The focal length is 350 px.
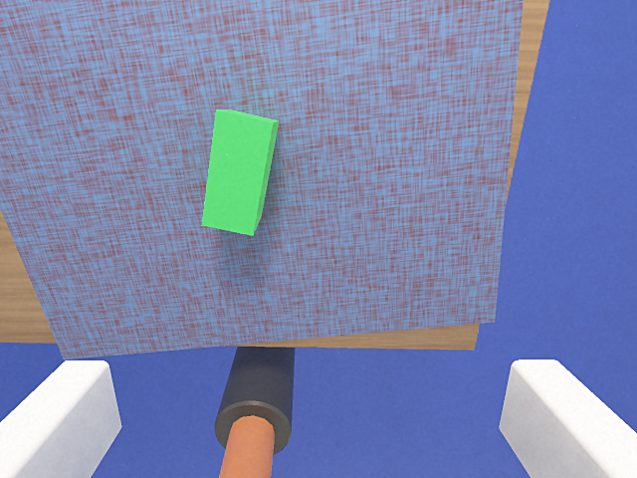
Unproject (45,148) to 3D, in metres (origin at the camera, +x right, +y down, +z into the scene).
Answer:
(-0.248, -0.082, 0.300)

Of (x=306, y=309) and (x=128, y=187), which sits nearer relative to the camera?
(x=128, y=187)

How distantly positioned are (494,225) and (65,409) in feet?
1.165

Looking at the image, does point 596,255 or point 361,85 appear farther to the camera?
point 596,255

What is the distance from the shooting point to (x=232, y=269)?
347 mm

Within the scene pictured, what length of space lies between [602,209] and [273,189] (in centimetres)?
120.2

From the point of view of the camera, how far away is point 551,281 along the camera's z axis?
1.185 meters

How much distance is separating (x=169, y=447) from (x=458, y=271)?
1.520 meters

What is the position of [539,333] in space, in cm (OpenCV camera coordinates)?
(77.1, 32.9, 125.4)

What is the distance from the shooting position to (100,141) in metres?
0.300

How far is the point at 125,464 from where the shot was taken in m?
1.414

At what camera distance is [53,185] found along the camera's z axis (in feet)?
1.022

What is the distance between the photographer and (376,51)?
286 millimetres

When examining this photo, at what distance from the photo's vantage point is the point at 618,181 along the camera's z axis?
3.535ft

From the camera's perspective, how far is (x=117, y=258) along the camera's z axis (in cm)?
33.9

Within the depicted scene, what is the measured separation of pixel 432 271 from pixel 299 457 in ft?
4.574

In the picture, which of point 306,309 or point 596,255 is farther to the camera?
point 596,255
